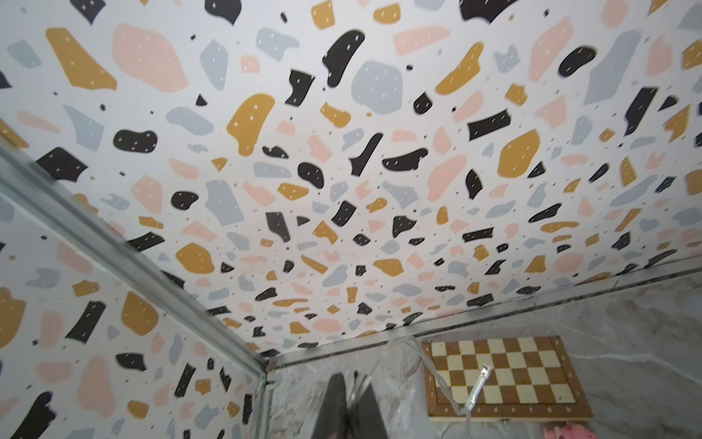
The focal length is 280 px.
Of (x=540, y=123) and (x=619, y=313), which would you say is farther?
(x=619, y=313)

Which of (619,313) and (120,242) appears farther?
(619,313)

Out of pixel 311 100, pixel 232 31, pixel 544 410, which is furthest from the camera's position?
pixel 544 410

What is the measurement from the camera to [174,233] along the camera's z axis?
15.19 inches

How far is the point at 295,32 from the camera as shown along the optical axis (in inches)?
10.58

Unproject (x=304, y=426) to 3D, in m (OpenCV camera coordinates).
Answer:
(-0.090, 0.377, 0.524)

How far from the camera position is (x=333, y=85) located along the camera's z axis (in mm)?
300

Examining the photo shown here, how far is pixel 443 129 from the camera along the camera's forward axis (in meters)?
0.345

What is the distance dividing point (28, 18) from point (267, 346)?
55.5 centimetres

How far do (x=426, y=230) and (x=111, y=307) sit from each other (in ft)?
1.591

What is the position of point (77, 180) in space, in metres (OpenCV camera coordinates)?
(-0.314, -0.042, 0.323)

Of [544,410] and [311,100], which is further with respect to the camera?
[544,410]

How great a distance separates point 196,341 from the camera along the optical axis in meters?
0.527

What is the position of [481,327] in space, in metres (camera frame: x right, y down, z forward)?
(0.268, 0.208, 0.556)

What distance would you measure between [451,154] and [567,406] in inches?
15.80

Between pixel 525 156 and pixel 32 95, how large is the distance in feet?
1.809

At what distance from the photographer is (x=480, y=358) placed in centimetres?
48.4

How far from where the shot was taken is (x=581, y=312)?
20.38 inches

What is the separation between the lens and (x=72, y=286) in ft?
1.204

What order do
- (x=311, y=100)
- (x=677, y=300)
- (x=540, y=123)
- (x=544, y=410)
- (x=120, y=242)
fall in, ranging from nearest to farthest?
(x=311, y=100), (x=540, y=123), (x=120, y=242), (x=544, y=410), (x=677, y=300)

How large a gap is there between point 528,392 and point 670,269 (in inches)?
16.04

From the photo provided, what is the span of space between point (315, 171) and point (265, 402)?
1.654 ft

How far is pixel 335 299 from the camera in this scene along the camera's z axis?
0.522 metres
